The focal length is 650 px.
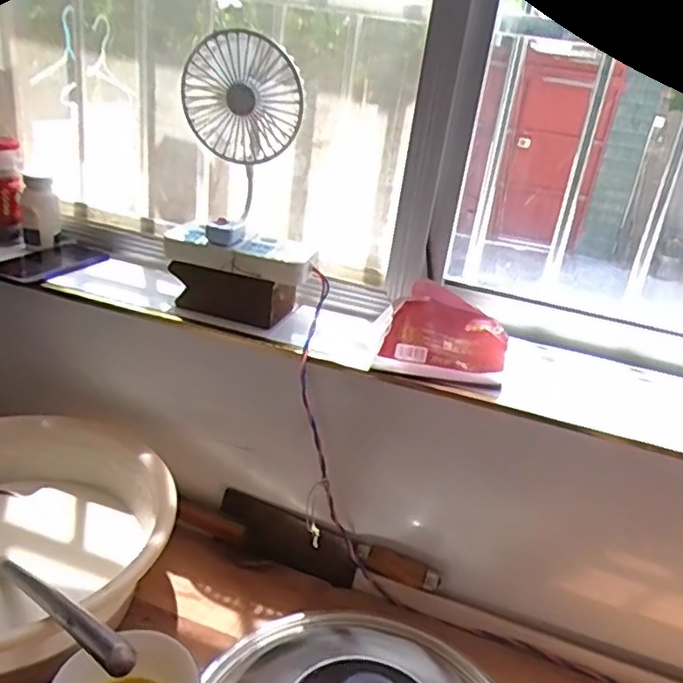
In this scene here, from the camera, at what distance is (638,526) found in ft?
2.943

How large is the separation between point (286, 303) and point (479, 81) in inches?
13.73

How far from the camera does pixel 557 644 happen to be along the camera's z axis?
775 mm

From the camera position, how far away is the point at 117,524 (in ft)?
2.650

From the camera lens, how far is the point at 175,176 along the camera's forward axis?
35.66 inches

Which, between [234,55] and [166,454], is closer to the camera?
[234,55]

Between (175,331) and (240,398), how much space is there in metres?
0.129

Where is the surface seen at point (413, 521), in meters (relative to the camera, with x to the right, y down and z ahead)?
(0.094, 0.235, 0.851)

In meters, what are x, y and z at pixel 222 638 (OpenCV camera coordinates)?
(-0.137, 0.342, 0.753)

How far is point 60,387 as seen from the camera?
1.164m

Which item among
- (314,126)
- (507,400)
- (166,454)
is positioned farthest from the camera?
(166,454)

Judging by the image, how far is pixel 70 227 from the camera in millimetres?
1010

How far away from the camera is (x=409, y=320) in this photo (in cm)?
73.1

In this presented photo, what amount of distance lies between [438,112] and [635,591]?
67.3 cm

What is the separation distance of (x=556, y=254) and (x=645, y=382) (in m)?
0.230

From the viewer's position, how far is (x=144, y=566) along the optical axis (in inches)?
26.32

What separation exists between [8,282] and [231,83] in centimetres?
40.7

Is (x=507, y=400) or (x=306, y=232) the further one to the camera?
(x=306, y=232)

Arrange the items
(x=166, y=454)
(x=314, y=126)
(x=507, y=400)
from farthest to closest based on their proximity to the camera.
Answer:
(x=166, y=454) → (x=314, y=126) → (x=507, y=400)

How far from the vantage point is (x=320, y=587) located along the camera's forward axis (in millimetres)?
830

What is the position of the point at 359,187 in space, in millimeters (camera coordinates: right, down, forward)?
(25, -217, 920)

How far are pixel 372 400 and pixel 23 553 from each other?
44.5 centimetres

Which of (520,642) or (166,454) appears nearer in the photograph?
(520,642)
